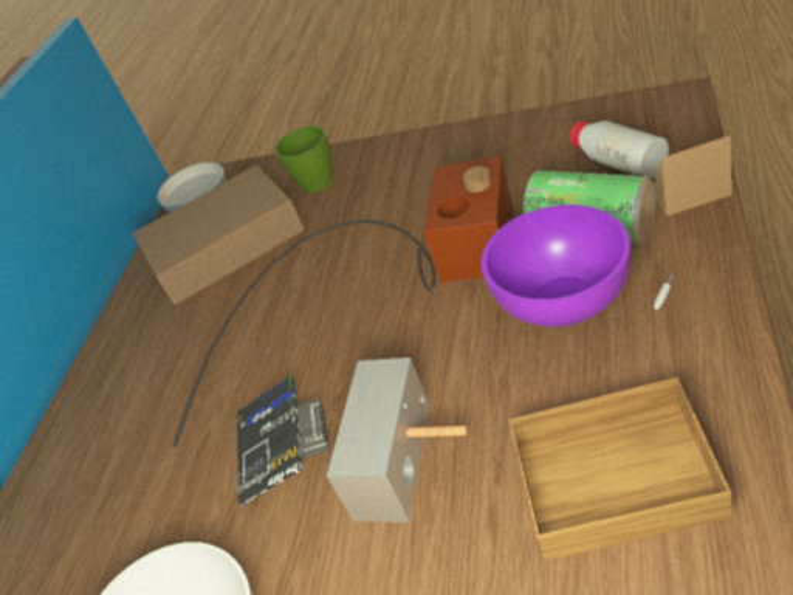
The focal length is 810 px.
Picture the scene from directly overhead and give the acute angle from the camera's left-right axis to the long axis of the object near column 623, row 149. 51°
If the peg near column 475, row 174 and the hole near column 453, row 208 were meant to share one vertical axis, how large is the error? 0.04 m
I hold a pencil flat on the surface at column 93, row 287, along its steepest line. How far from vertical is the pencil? 0°
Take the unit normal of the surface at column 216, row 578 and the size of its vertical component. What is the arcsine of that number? 31°
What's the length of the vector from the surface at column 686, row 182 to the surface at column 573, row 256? 0.14 m
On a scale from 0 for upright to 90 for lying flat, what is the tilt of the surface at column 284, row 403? 72°
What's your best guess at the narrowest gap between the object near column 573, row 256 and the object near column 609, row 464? 0.09 m
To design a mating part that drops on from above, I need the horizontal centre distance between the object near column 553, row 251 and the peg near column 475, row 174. 0.14 m
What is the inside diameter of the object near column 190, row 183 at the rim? 0.10 m
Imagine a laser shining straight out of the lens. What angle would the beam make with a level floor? 40°
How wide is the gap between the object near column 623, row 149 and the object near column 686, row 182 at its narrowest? 0.02 m
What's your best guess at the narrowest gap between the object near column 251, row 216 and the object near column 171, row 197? 0.05 m
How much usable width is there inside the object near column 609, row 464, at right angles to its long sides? 0.11 m
